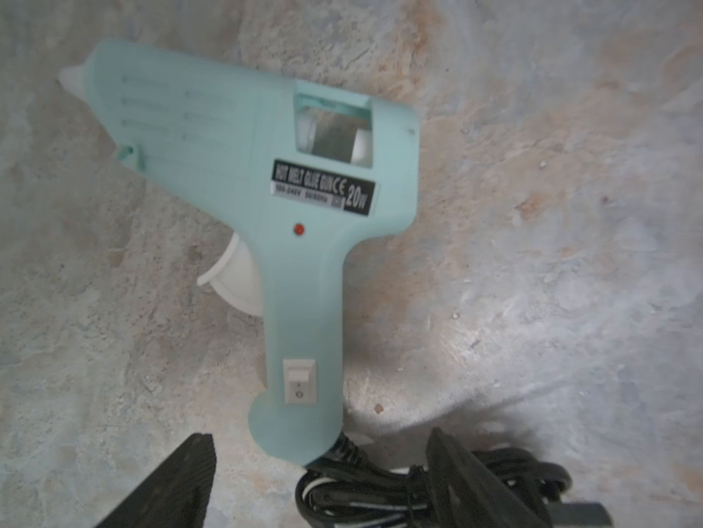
true distance pixel [487, 480] to pixel [379, 461]	6.6cm
camera range to pixel [487, 480]	7.1cm
pixel [314, 130] z-depth	8.5cm
depth to pixel [592, 190]	10.1cm
camera-to-pixel [413, 282] distance	10.9cm
camera-to-pixel [89, 136] distance	10.1cm
